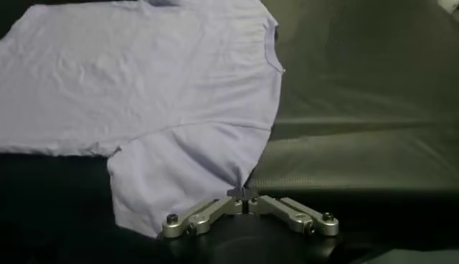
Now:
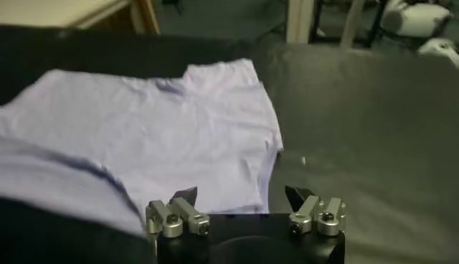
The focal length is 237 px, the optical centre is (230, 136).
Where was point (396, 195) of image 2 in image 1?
[364, 77]
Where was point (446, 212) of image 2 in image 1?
[405, 82]
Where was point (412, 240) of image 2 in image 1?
[382, 106]
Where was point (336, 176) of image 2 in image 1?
[310, 71]
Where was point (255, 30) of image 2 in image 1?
out of view
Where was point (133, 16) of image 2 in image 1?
out of view
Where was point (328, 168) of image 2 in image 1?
[303, 67]
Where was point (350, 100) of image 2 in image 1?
[312, 9]
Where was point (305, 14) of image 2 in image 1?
out of view
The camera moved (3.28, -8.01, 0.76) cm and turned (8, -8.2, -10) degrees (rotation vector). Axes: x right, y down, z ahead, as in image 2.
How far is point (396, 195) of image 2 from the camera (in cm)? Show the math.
In image 1: (364, 77)
Lens distortion: small
With the camera's turn undone = (364, 77) rotated by (-8, 8.2, 10) degrees = (416, 136)
Shift in y = 136 - 195 = -59 px
Pixels from centre = 136 - 136 = 0 px
Depth = (focal length × move down - pixels from centre × move ahead) / shift = (237 × (-8.01) - 0 × 0.76) / (-59) = (-1898.37 - 0) / (-59) = -1898.37 / (-59) = 32.2 cm
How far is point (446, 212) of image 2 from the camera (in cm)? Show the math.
In image 1: (405, 82)
Lens distortion: small
With the camera's turn undone = (405, 82) rotated by (-8, 8.2, 10) degrees = (466, 149)
Shift in y = 149 - 212 = -63 px
Pixels from centre = 149 - 136 = 13 px
Depth = (focal length × move down - pixels from centre × move ahead) / shift = (237 × (-8.01) - 13 × 0.76) / (-63) = (-1898.37 - 9.88) / (-63) = -1908.25 / (-63) = 30.3 cm
